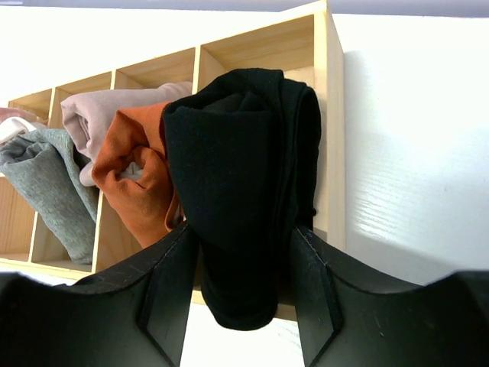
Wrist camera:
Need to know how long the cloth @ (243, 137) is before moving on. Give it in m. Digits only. 0.111
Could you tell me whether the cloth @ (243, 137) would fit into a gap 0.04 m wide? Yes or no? No
